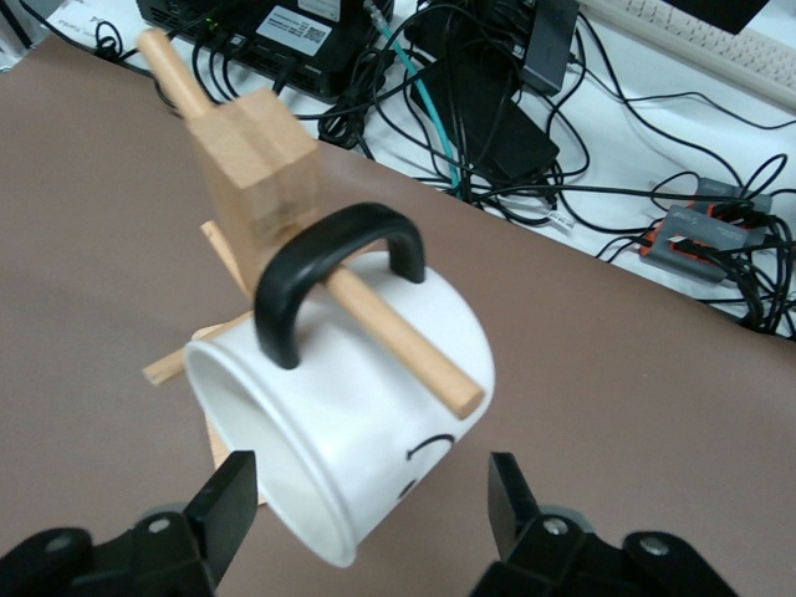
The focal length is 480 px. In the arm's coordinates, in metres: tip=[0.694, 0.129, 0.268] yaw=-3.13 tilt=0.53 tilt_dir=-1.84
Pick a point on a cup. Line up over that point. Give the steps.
Cup: at (374, 411)
Spot straight below the gripper: (371, 486)
Gap right in the image ≈ -0.002 m
Gap up in the image ≈ 0.021 m
Image right, in the arm's axes = (cos(yaw), sin(yaw)) = (cos(-3.13), sin(-3.13)) = (-1.000, -0.012)
Image up, in the arm's axes = (-sin(yaw), cos(yaw)) = (0.012, -1.000)
Move = gap right × image right + gap up × image up = -0.002 × (-1.000, -0.012) + 0.021 × (0.012, -1.000) = (0.002, -0.021) m
New position = tip + move = (0.694, 0.129) + (0.002, -0.021) = (0.696, 0.108) m
Length of the move = √(0.002² + (-0.021)²) = 0.021 m
Already lined up (within 0.02 m)? 0.021 ≥ 0.02, so no
